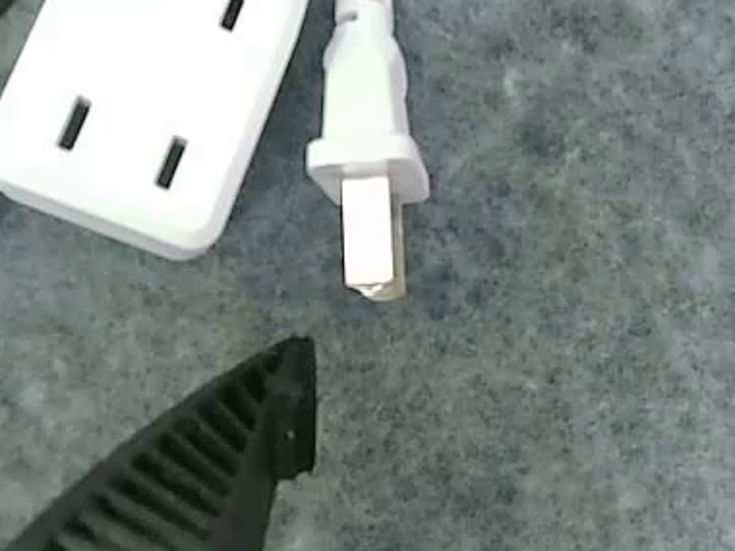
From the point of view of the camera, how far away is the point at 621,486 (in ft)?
0.466

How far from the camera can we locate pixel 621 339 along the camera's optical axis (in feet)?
0.464

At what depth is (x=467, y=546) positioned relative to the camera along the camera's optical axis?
13.7 cm

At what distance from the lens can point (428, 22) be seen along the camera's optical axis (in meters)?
0.134

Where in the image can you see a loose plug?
(374, 132)

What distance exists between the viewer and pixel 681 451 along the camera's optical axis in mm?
144

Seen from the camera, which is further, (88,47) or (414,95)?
(414,95)

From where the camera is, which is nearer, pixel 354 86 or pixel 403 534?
pixel 354 86

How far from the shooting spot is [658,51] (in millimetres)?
142

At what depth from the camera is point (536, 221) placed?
5.44 inches

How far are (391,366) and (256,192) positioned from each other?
33 millimetres

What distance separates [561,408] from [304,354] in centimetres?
4.4

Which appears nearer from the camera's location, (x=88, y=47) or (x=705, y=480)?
(x=88, y=47)

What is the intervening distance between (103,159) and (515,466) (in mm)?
78

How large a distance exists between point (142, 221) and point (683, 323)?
8.9cm

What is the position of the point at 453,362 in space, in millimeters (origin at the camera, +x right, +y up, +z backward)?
(13, -13, -136)

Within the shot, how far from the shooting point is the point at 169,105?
0.107 m

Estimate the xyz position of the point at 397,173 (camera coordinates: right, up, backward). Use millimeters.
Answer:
(4, 14, -117)
